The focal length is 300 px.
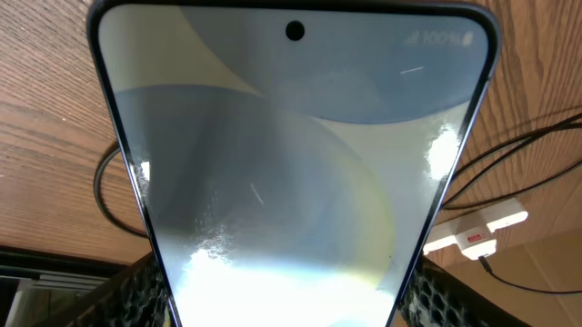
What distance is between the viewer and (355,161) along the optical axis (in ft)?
0.21

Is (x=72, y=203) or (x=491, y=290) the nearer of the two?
(x=72, y=203)

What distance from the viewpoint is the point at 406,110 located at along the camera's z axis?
59mm

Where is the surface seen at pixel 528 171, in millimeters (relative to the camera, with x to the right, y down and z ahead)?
(296, 9, 365)

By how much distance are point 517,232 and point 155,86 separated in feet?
2.54

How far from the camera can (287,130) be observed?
2.47 inches

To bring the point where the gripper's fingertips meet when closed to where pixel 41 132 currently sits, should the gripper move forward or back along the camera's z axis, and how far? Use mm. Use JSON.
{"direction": "forward", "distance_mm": 89}

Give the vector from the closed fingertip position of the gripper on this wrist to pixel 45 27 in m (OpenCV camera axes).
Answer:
(-0.113, -0.097, 0.041)

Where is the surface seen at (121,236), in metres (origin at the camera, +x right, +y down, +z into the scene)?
(-0.184, 0.078, 0.317)

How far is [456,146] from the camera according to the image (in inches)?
2.47

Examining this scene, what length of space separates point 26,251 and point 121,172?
0.19m

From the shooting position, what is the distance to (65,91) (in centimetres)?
16.4

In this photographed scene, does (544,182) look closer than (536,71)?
No

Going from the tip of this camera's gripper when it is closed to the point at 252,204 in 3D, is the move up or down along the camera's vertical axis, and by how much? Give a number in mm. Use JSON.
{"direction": "up", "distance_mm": 24}

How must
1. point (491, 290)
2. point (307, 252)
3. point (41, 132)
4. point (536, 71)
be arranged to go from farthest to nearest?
point (491, 290)
point (536, 71)
point (41, 132)
point (307, 252)

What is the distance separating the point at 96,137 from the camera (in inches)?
7.72

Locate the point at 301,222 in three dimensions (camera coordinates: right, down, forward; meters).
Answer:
(0.002, 0.015, 0.075)

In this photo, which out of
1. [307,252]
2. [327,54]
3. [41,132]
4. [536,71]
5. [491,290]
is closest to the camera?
[327,54]

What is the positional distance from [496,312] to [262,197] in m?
0.06

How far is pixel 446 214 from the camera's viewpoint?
0.45 m

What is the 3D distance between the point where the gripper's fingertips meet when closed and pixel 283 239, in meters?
0.02

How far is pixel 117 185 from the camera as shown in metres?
0.24

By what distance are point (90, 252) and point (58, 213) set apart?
0.331 ft

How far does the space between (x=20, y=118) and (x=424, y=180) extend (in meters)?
0.22

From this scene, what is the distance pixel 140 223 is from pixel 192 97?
0.28 m

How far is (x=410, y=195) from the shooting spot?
69mm
